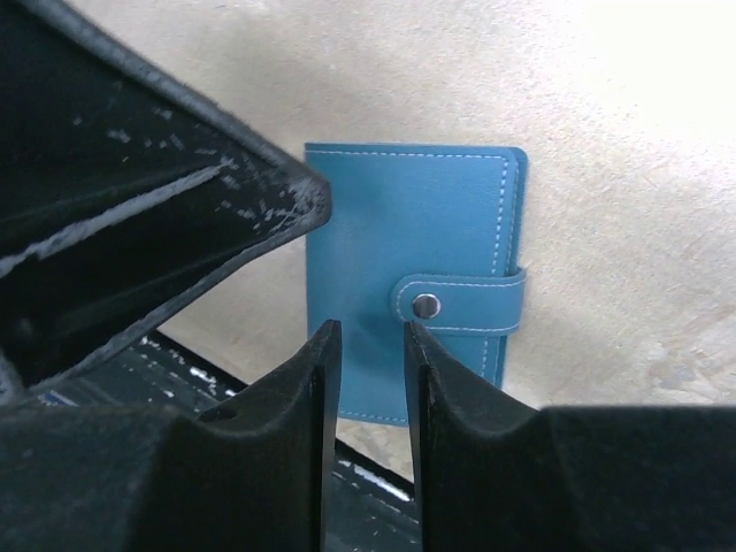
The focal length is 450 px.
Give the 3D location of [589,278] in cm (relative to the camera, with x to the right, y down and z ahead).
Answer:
(7.9, -0.1, 16.5)

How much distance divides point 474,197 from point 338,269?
0.173 feet

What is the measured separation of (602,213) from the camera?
0.519 ft

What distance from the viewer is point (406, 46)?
0.513 ft

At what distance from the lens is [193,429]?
0.038 m

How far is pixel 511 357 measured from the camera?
18.0cm

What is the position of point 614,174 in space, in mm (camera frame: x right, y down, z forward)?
(82, -37, 154)

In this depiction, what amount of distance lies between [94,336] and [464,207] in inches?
4.28

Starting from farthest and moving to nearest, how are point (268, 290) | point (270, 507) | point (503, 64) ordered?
point (268, 290) → point (503, 64) → point (270, 507)

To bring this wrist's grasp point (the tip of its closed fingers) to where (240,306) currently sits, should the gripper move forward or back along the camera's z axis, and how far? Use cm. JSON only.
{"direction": "forward", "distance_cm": 4.9}

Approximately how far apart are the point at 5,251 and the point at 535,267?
0.153 meters

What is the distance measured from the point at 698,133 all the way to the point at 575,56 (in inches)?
1.86

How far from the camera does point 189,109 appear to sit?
8.4 cm

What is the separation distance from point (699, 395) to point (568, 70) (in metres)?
0.129

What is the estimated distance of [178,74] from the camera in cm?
17.6

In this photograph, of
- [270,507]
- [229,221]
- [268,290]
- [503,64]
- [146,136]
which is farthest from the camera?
[268,290]

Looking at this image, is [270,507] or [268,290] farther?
[268,290]

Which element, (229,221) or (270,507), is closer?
(270,507)

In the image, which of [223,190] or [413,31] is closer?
[223,190]

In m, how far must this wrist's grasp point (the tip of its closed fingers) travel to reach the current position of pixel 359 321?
0.015

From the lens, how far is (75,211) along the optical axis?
7.8cm

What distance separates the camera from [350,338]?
16.6 centimetres

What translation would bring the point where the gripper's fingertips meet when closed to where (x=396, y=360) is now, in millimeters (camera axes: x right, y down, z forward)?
(9, 13, 16)

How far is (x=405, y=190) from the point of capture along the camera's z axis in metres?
0.149

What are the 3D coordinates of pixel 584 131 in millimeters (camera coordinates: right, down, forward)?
(71, -51, 152)

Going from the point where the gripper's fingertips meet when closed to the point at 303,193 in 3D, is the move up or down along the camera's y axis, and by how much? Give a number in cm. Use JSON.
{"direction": "up", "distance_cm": 3.8}

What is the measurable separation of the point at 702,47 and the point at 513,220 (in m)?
0.078
